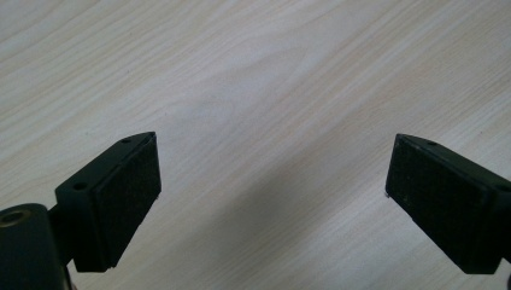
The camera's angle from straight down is 10°.
